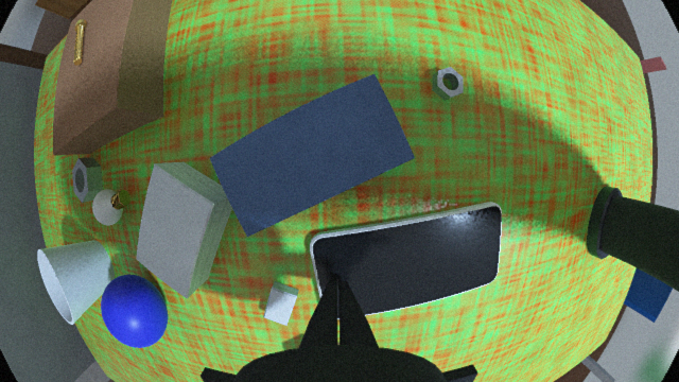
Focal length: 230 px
Not the pixel distance, the real one: how far is the nut @ 452,79 from the bulb @ 109,206?
11.1 inches

Say whether the block @ 181,226 is located less than 2 inches from the camera that shot this.
no

Distance of the bulb @ 109,206 from the lens?
4.9 inches

Estimate how far from the lens the nut @ 452,79 is.
5.3 inches

How long would a straight line from the block @ 181,226 to the ball @ 134,311 be?
3.7 inches

What's the range from the camera to the ball @ 134,311?
4.3 inches

